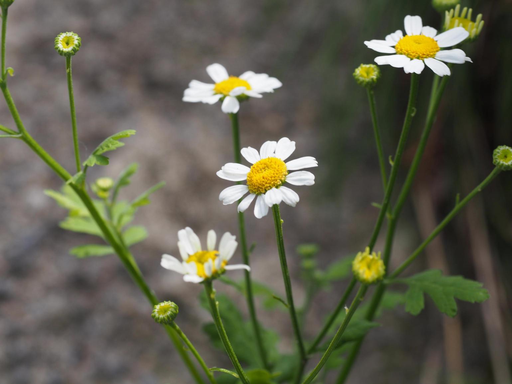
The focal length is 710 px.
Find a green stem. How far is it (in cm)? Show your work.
Location: (245, 250)
Opposite edges: (231, 113), (266, 367)
Size in pixels = √((266 − 231)² + (367 − 113)²) = 256 px
Actual size ≈ 5.8 cm
Distance = focal length × actual size ÷ size in pixels = 710 × 5.8 ÷ 256 = 16.1 cm
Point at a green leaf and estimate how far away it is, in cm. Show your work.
Location: (441, 292)
Opposite edges: (392, 281), (488, 293)
Size in pixels = √((488 − 392)² + (293 − 281)²) = 97 px
Actual size ≈ 2.0 cm
Distance = focal length × actual size ÷ size in pixels = 710 × 2.0 ÷ 97 = 14.6 cm
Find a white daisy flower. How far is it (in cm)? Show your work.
Location: (421, 48)
Opposite edges: (364, 43), (465, 53)
Size in pixels = √((465 − 364)² + (53 − 43)²) = 101 px
Actual size ≈ 2.0 cm
Distance = focal length × actual size ÷ size in pixels = 710 × 2.0 ÷ 101 = 14.1 cm
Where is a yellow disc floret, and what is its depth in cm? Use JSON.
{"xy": [417, 46], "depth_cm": 14.3}
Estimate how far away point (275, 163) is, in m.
0.136
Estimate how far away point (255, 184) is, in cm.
13.4
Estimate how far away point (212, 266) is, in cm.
12.7
